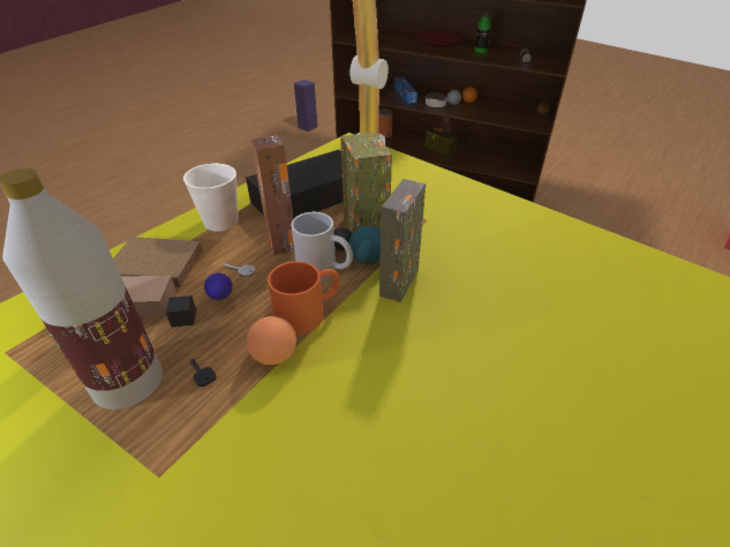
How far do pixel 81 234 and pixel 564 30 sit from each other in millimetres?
1842

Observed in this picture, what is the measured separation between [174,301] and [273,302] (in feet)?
0.511

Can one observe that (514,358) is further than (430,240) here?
No

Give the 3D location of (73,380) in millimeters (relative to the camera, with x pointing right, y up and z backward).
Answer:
(-390, -143, -673)

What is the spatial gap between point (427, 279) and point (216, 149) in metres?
2.055

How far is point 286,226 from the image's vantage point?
0.845 metres

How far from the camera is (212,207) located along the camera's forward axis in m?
0.886

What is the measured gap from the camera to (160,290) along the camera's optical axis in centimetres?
75.9

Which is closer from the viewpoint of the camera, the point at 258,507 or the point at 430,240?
the point at 258,507

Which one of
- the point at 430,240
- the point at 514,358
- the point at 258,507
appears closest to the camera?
the point at 258,507

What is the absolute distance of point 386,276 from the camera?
756 millimetres

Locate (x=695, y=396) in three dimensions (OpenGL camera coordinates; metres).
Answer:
(0.460, -0.171, -0.634)

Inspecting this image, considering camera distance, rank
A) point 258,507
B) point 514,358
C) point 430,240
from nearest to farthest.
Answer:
point 258,507
point 514,358
point 430,240

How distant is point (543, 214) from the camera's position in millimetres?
976

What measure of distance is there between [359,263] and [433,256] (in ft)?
0.447

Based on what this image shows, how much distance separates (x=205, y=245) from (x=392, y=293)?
0.367 metres

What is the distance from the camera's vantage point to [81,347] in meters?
0.559

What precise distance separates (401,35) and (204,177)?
53.59 inches

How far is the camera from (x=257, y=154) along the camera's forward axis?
74.4 cm

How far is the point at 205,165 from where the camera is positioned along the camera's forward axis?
918 millimetres

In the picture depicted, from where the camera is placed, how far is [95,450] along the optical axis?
23.43 inches

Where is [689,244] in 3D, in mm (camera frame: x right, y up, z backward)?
(1375, 125, -1934)
